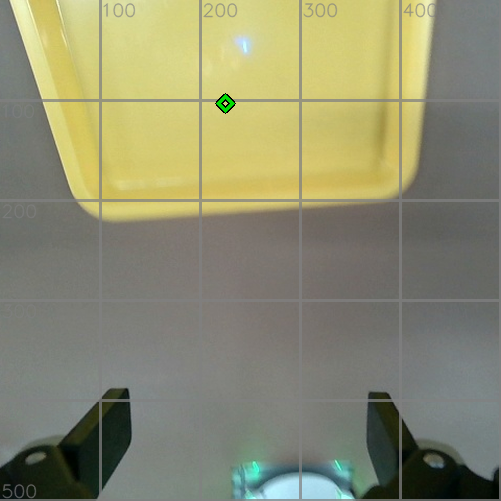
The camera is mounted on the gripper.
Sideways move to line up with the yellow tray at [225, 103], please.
1.5 inches to the left

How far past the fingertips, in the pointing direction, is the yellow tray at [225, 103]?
Approximately 9.3 inches

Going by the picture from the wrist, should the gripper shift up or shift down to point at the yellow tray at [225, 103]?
Up

